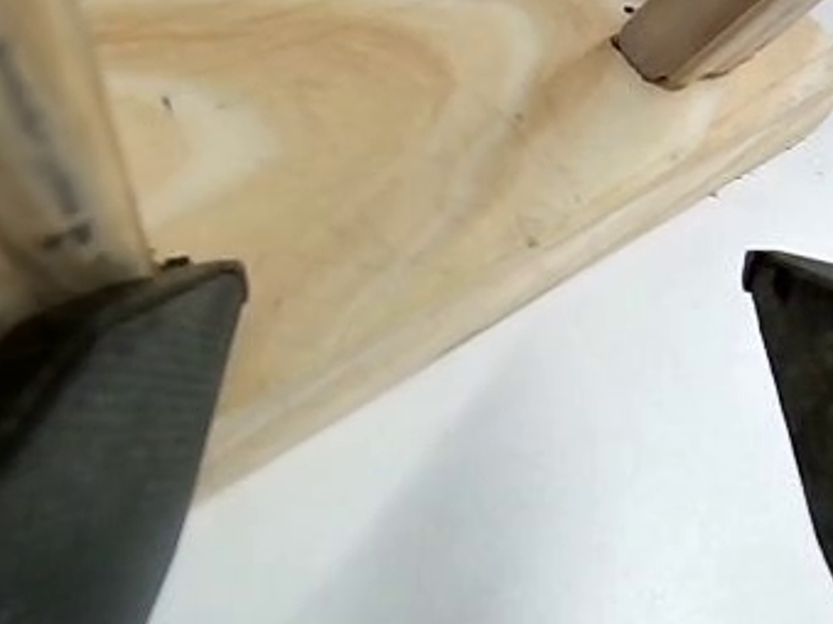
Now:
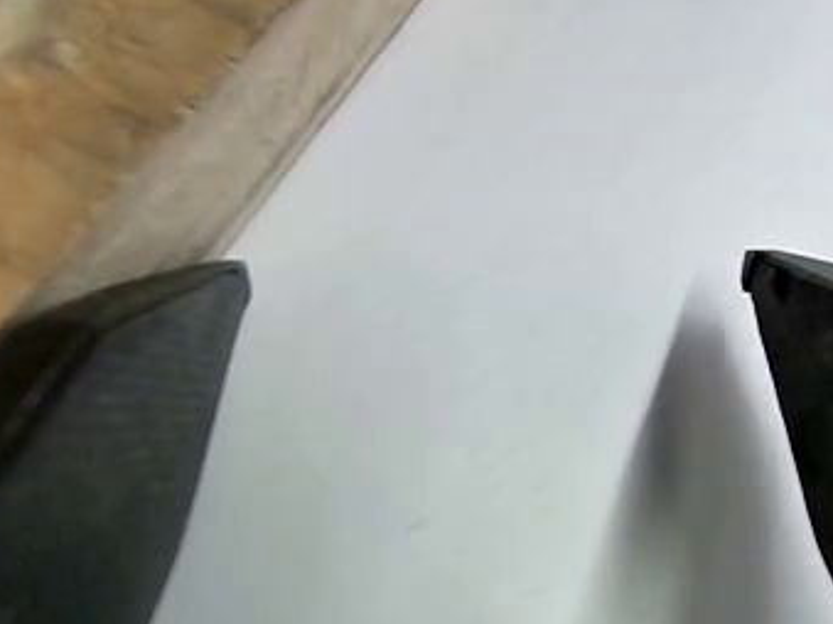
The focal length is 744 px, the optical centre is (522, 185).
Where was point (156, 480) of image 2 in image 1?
on the gripper
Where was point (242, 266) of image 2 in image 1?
on the gripper
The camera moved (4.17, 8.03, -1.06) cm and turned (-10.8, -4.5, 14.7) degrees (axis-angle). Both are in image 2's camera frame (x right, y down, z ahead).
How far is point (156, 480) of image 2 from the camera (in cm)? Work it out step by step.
In image 1: it moves with the camera, so can't triangulate
Estimated depth ≈ 7.5 cm
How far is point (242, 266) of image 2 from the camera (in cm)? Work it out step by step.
In image 1: it moves with the camera, so can't triangulate
Estimated depth ≈ 9.4 cm
